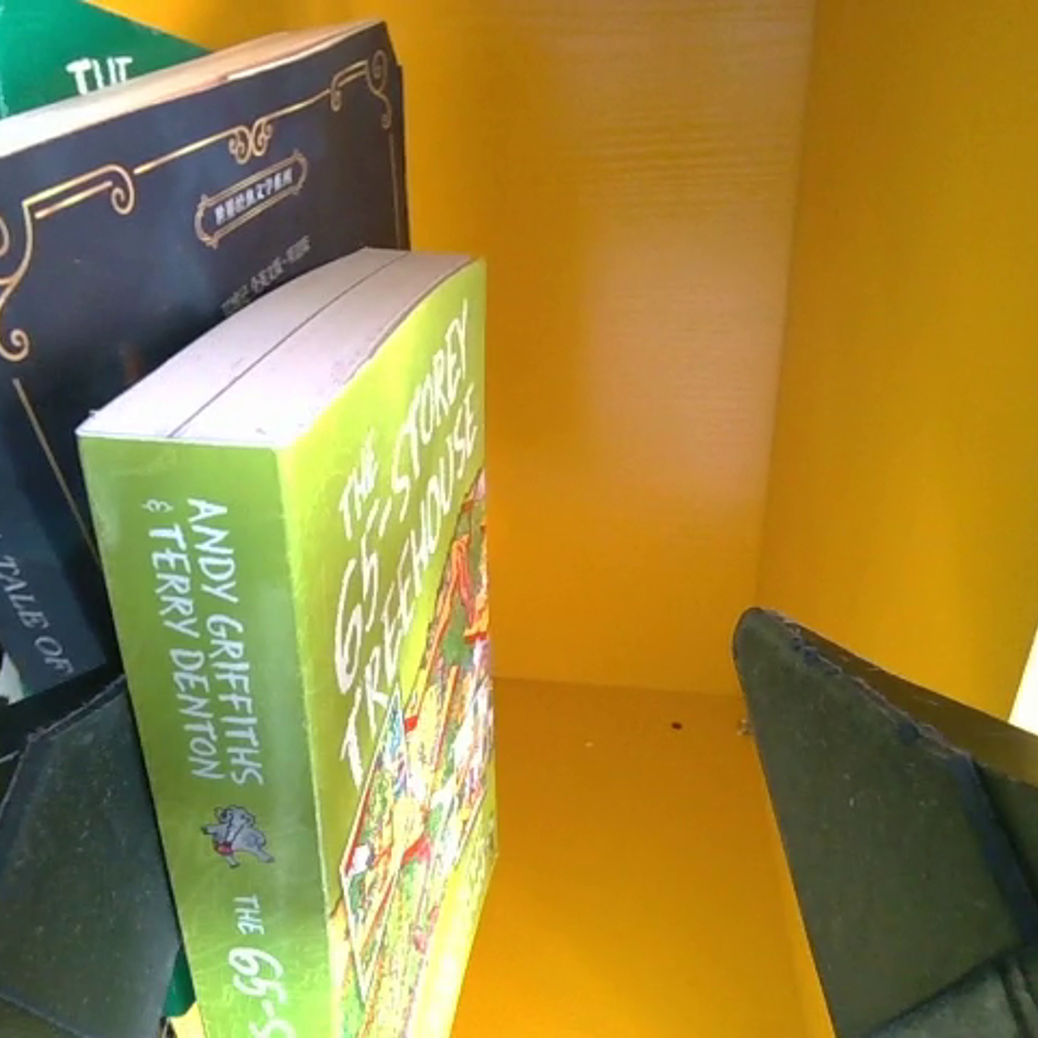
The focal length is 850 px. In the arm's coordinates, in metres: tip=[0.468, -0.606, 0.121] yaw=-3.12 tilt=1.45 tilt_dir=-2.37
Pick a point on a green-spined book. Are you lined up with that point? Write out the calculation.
Green-spined book: at (284, 485)
Where the gripper would land if lowered straight down: (496, 636)
Gap right in the image ≈ -0.058 m
Gap up in the image ≈ 0.030 m
Image right, in the arm's axes = (cos(yaw), sin(yaw)) = (cos(-3.12), sin(-3.12)) = (-1.000, -0.022)
Image up, in the arm's axes = (-sin(yaw), cos(yaw)) = (0.022, -1.000)
Move = gap right × image right + gap up × image up = -0.058 × (-1.000, -0.022) + 0.030 × (0.022, -1.000) = (0.059, -0.029) m
New position = tip + move = (0.468, -0.606) + (0.059, -0.029) = (0.527, -0.635) m
Length of the move = √(0.059² + (-0.029)²) = 0.066 m
Lined up (within 0.02 m)? 0.066 ≥ 0.02, so no
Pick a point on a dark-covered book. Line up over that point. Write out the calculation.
Dark-covered book: at (16, 264)
Where the gripper would land if lowered straight down: (496, 636)
Gap right in the image ≈ -0.057 m
Gap up in the image ≈ 0.054 m
Image right, in the arm's axes = (cos(yaw), sin(yaw)) = (cos(-3.12), sin(-3.12)) = (-1.000, -0.022)
Image up, in the arm's axes = (-sin(yaw), cos(yaw)) = (0.022, -1.000)
Move = gap right × image right + gap up × image up = -0.057 × (-1.000, -0.022) + 0.054 × (0.022, -1.000) = (0.058, -0.053) m
New position = tip + move = (0.468, -0.606) + (0.058, -0.053) = (0.526, -0.659) m
Length of the move = √(0.058² + (-0.053)²) = 0.079 m
Lined up already (within 0.02 m)? 0.079 ≥ 0.02, so no
